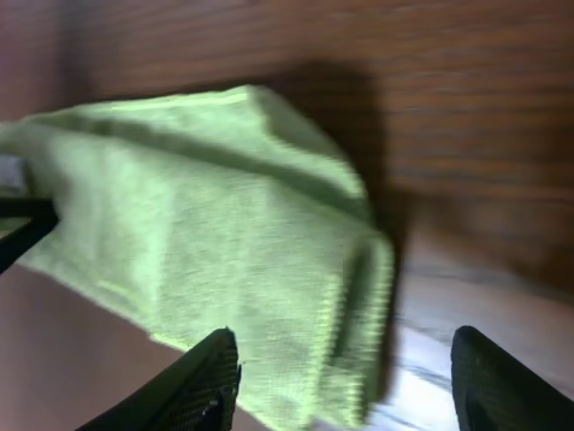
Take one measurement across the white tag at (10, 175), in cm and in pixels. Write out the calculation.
Actual size ≈ 2.2 cm
Opposite edges: (10, 155), (10, 188)
Size in pixels = 188 - 155 = 33 px
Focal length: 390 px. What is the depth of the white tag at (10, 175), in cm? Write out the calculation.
Distance from the camera = focal length × actual size / size in pixels = 390 × 2.2 / 33 = 26.0 cm
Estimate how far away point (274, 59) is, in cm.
15.7
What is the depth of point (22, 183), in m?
0.264
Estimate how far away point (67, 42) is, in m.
0.252
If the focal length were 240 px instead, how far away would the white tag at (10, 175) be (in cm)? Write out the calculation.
Distance from the camera = focal length × actual size / size in pixels = 240 × 2.2 / 33 = 16.0 cm
